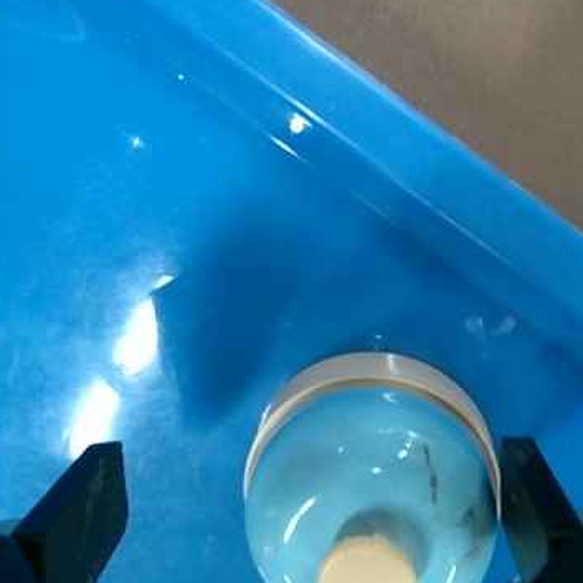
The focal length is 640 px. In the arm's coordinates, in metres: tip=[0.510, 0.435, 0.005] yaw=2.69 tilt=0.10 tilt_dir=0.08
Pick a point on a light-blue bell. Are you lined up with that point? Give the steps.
Light-blue bell: at (374, 491)
Where the gripper would land: (311, 451)
Error right in the image ≈ 0.018 m
Error up in the image ≈ 0.006 m (measured in the arm's xy plane; from this camera angle, the point appears below the landing spot)
Image right, in the arm's axes = (cos(yaw), sin(yaw)) = (cos(2.69), sin(2.69)) = (-0.900, 0.436)
Image up, in the arm's axes = (-sin(yaw), cos(yaw)) = (-0.436, -0.900)
Move = error right × image right + error up × image up = 0.018 × (-0.900, 0.436) + 0.006 × (-0.436, -0.900) = (-0.019, 0.002) m
New position = tip + move = (0.510, 0.435) + (-0.019, 0.002) = (0.491, 0.437) m
Length of the move = √((-0.019)² + 0.002²) = 0.019 m
Lined up (within 0.02 m)? 0.019 < 0.02, so yes
